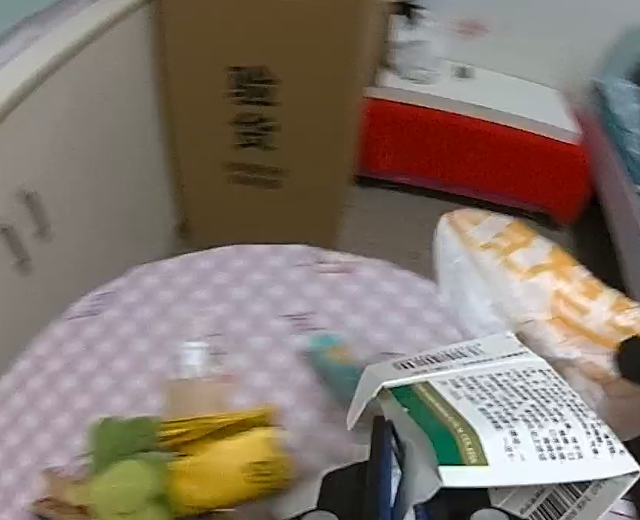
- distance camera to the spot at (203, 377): 0.361m
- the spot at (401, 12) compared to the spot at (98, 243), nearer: the spot at (98, 243)
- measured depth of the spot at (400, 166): 1.450m
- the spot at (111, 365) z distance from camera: 0.364m
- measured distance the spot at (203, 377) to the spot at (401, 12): 1.276m
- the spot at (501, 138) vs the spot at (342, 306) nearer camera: the spot at (342, 306)
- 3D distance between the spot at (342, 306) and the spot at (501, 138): 1.105m
